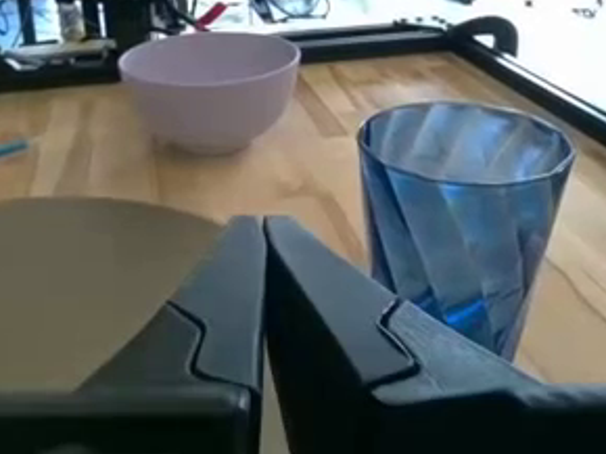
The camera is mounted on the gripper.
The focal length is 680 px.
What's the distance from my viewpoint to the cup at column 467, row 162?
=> 31.4 centimeters.
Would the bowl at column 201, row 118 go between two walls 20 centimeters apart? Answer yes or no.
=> Yes.
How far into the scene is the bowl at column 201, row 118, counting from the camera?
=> 51.0 centimeters.
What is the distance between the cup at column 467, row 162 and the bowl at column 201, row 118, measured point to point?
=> 23.3 centimeters.
